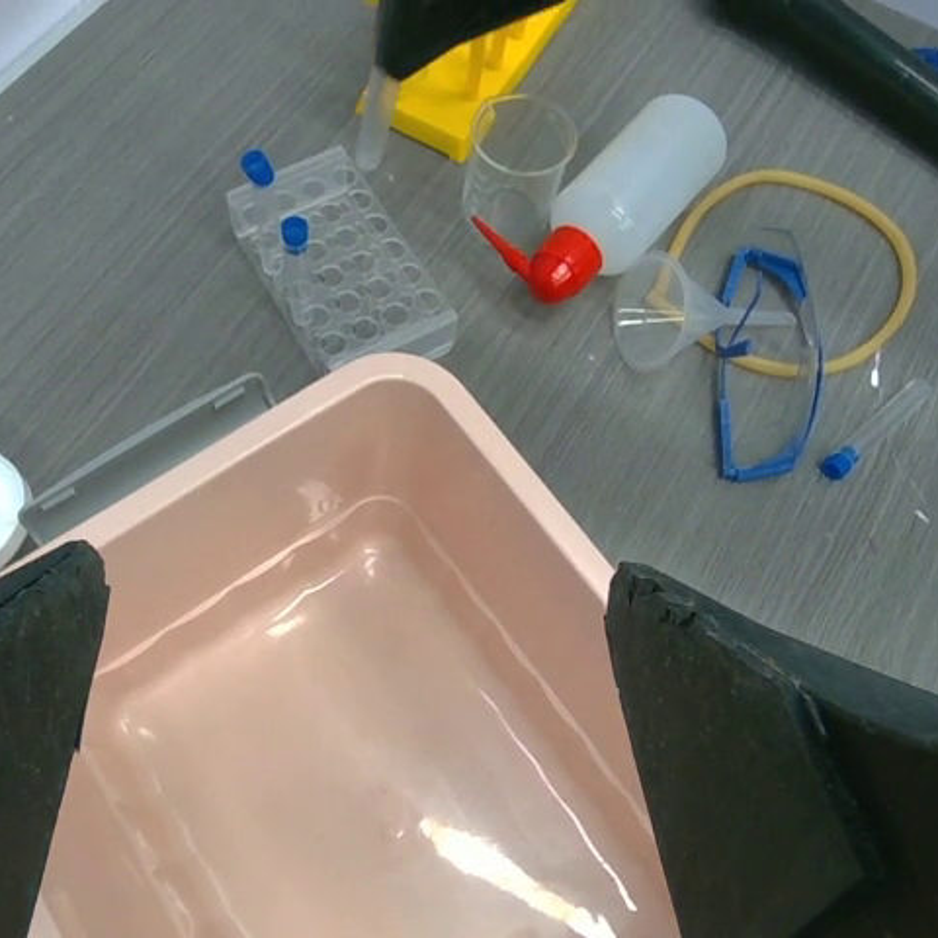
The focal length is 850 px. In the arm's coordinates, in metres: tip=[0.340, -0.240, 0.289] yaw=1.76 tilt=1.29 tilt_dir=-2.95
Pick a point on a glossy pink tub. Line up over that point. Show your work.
Glossy pink tub: pixel (356, 770)
Spot straight below the gripper: (362, 743)
Offset right in the picture ≈ -0.002 m
Offset up in the picture ≈ -0.013 m
Picture right, in the arm's axes = (cos(yaw), sin(yaw)) = (cos(1.76), sin(1.76)) = (-0.188, 0.982)
Picture up, in the arm's axes = (-sin(yaw), cos(yaw)) = (-0.982, -0.188)
Move = offset right × picture right + offset up × picture up = -0.002 × (-0.188, 0.982) + (-0.013) × (-0.982, -0.188) = (0.013, 0.000) m
Goal = tip + move = (0.340, -0.240) + (0.013, 0.000) = (0.353, -0.240) m
Length of the move = √(0.013² + 0.000²) = 0.013 m
Lined up before moving (within 0.02 m)? 0.013 < 0.02, so yes
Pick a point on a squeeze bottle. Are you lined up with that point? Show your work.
Squeeze bottle: pixel (649, 170)
Spot straight below the gripper: (362, 743)
Offset right in the picture ≈ 0.159 m
Offset up in the picture ≈ 0.298 m
Picture right, in the arm's axes = (cos(yaw), sin(yaw)) = (cos(1.76), sin(1.76)) = (-0.188, 0.982)
Picture up, in the arm's axes = (-sin(yaw), cos(yaw)) = (-0.982, -0.188)
Move = offset right × picture right + offset up × picture up = 0.159 × (-0.188, 0.982) + 0.298 × (-0.982, -0.188) = (-0.323, 0.100) m
Goal = tip + move = (0.340, -0.240) + (-0.323, 0.100) = (0.017, -0.140) m
Length of the move = √((-0.323)² + 0.100²) = 0.338 m
Lined up (within 0.02 m)? 0.338 ≥ 0.02, so no
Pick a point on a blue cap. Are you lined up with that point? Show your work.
Blue cap: pixel (258, 170)
Spot straight below the gripper: (362, 743)
Offset right in the picture ≈ -0.052 m
Offset up in the picture ≈ 0.261 m
Picture right, in the arm's axes = (cos(yaw), sin(yaw)) = (cos(1.76), sin(1.76)) = (-0.188, 0.982)
Picture up, in the arm's axes = (-sin(yaw), cos(yaw)) = (-0.982, -0.188)
Move = offset right × picture right + offset up × picture up = -0.052 × (-0.188, 0.982) + 0.261 × (-0.982, -0.188) = (-0.247, -0.100) m
Goal = tip + move = (0.340, -0.240) + (-0.247, -0.100) = (0.093, -0.340) m
Length of the move = √((-0.247)² + (-0.100)²) = 0.266 m
Lined up (within 0.02 m)? 0.266 ≥ 0.02, so no
